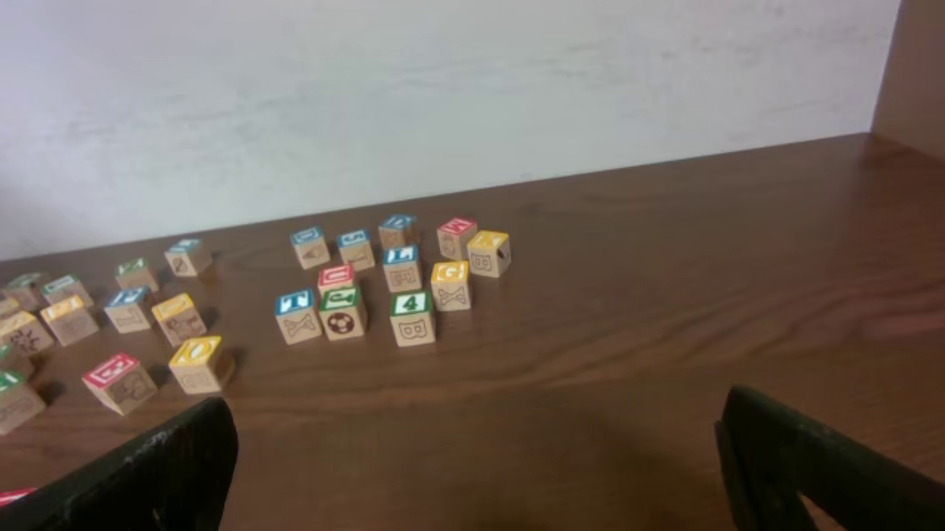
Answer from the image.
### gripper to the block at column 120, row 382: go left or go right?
left

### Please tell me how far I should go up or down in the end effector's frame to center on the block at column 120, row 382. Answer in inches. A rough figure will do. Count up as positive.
-6

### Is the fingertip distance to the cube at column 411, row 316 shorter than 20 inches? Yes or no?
Yes.

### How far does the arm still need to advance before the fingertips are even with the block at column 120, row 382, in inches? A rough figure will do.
8

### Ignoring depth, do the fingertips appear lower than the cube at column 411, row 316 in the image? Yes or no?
Yes.

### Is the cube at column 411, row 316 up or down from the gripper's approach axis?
down

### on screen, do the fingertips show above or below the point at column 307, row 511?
Above.

